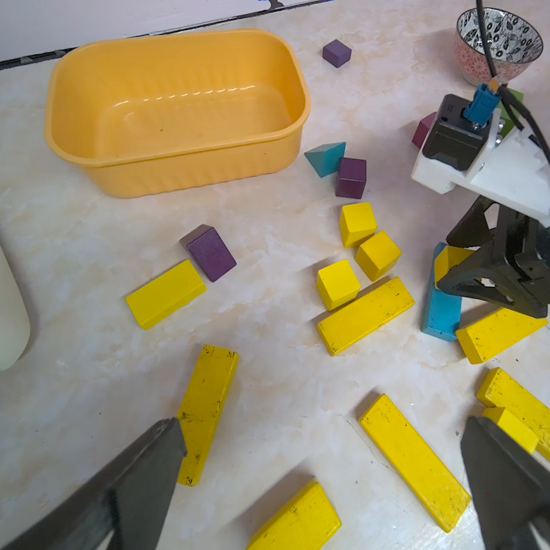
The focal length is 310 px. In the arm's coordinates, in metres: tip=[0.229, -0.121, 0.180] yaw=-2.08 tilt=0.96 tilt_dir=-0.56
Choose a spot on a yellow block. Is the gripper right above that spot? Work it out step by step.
Yellow block: pixel (431, 480)
Where the gripper would land: (307, 437)
Error right in the image: about 0.092 m
Error up in the image: about -0.028 m
Image right, in the arm's axes = (cos(yaw), sin(yaw)) = (cos(-2.08), sin(-2.08)) = (-0.487, -0.873)
Image up, in the arm's axes = (-sin(yaw), cos(yaw)) = (0.873, -0.487)
Move = error right * image right + error up * image up = 0.092 * (-0.487, -0.873) + (-0.028) * (0.873, -0.487) = (-0.069, -0.067) m
Target = tip + move = (0.229, -0.121) + (-0.069, -0.067) = (0.160, -0.188) m
Length of the move = sqrt((-0.069)^2 + (-0.067)^2) = 0.096 m
Lined up (within 0.02 m)? 0.096 >= 0.02, so no
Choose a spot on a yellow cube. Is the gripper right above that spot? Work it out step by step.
Yellow cube: pixel (379, 253)
Where the gripper would land: (307, 437)
Error right in the image: about 0.065 m
Error up in the image: about 0.144 m
Image right, in the arm's axes = (cos(yaw), sin(yaw)) = (cos(-2.08), sin(-2.08)) = (-0.487, -0.873)
Image up, in the arm's axes = (-sin(yaw), cos(yaw)) = (0.873, -0.487)
Move = error right * image right + error up * image up = 0.065 * (-0.487, -0.873) + 0.144 * (0.873, -0.487) = (0.094, -0.127) m
Target = tip + move = (0.229, -0.121) + (0.094, -0.127) = (0.323, -0.248) m
Length of the move = sqrt(0.094^2 + (-0.127)^2) = 0.158 m
Lined up (within 0.02 m)? 0.158 >= 0.02, so no
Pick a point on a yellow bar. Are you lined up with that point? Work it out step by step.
Yellow bar: pixel (202, 407)
Where the gripper would land: (307, 437)
Error right in the image: about -0.082 m
Error up in the image: about 0.020 m
Image right, in the arm's axes = (cos(yaw), sin(yaw)) = (cos(-2.08), sin(-2.08)) = (-0.487, -0.873)
Image up, in the arm's axes = (-sin(yaw), cos(yaw)) = (0.873, -0.487)
Move = error right * image right + error up * image up = -0.082 * (-0.487, -0.873) + 0.020 * (0.873, -0.487) = (0.057, 0.062) m
Target = tip + move = (0.229, -0.121) + (0.057, 0.062) = (0.286, -0.059) m
Length of the move = sqrt(0.057^2 + 0.062^2) = 0.084 m
Lined up (within 0.02 m)? 0.084 >= 0.02, so no
